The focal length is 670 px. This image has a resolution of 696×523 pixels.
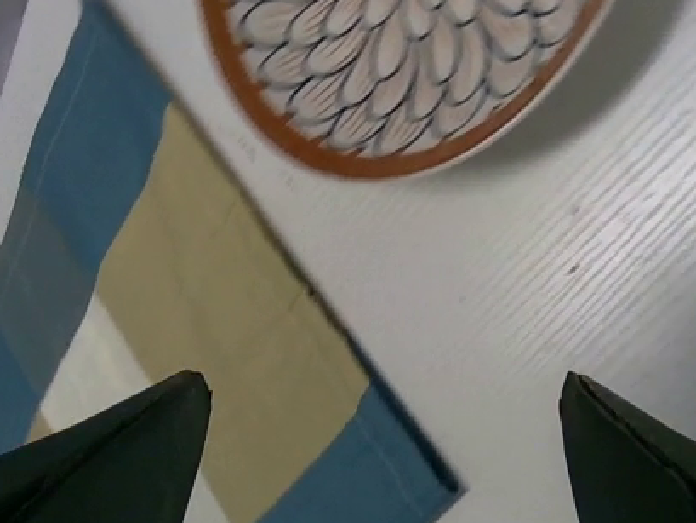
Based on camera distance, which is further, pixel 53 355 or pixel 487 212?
pixel 53 355

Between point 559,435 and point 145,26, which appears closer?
point 559,435

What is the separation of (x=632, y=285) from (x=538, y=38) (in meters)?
0.09

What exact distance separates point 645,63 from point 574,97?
0.03 meters

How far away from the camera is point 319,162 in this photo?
0.28 metres

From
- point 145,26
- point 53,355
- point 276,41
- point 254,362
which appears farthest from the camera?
point 53,355

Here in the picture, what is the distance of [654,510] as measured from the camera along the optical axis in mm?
90

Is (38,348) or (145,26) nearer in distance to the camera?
(145,26)

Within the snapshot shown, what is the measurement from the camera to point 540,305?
25.4cm

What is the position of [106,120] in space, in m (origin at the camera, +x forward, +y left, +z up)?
(0.438, 0.149, 0.087)

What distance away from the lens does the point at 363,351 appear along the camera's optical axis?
1.035 feet

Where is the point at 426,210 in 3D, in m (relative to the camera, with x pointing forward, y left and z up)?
(0.286, -0.034, 0.021)

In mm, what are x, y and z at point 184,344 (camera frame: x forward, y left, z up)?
(405, 97, -50)

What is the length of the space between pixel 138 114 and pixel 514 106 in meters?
0.27

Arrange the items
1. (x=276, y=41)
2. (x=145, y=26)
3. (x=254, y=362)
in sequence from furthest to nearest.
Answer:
(x=145, y=26), (x=254, y=362), (x=276, y=41)

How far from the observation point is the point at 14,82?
52.2cm

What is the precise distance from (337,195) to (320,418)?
0.366 ft

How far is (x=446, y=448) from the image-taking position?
288 mm

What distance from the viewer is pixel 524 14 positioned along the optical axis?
24.0cm

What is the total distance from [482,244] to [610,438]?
0.530ft

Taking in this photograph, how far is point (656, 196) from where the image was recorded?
22.2 cm

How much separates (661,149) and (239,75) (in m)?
0.18

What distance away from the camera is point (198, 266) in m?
0.39
